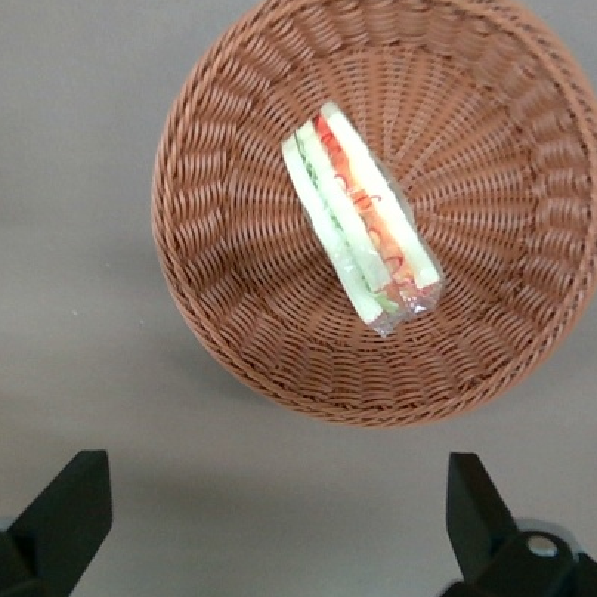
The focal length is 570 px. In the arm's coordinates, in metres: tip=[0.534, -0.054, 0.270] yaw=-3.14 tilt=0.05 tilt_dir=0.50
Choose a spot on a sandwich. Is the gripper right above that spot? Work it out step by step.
Sandwich: at (359, 231)
Going straight down, the gripper lands at: (324, 280)
Gap right in the image ≈ 0.024 m
Gap up in the image ≈ 0.047 m
Image right, in the arm's axes = (cos(yaw), sin(yaw)) = (cos(-3.14), sin(-3.14)) = (-1.000, -0.002)
Image up, in the arm's axes = (-sin(yaw), cos(yaw)) = (0.002, -1.000)
Move = gap right × image right + gap up × image up = 0.024 × (-1.000, -0.002) + 0.047 × (0.002, -1.000) = (-0.024, -0.047) m
Goal = tip + move = (0.534, -0.054) + (-0.024, -0.047) = (0.510, -0.101) m
Distance to move = √((-0.024)² + (-0.047)²) = 0.053 m
Lined up (within 0.02 m)? 0.053 ≥ 0.02, so no
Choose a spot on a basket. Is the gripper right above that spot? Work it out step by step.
Basket: at (514, 108)
Going straight down, the gripper lands at: (324, 280)
Gap right in the image ≈ 0.128 m
Gap up in the image ≈ 0.119 m
Image right, in the arm's axes = (cos(yaw), sin(yaw)) = (cos(-3.14), sin(-3.14)) = (-1.000, -0.002)
Image up, in the arm's axes = (-sin(yaw), cos(yaw)) = (0.002, -1.000)
Move = gap right × image right + gap up × image up = 0.128 × (-1.000, -0.002) + 0.119 × (0.002, -1.000) = (-0.128, -0.119) m
Goal = tip + move = (0.534, -0.054) + (-0.128, -0.119) = (0.406, -0.173) m
Distance to move = √((-0.128)² + (-0.119)²) = 0.175 m
Lined up (within 0.02 m)? 0.175 ≥ 0.02, so no
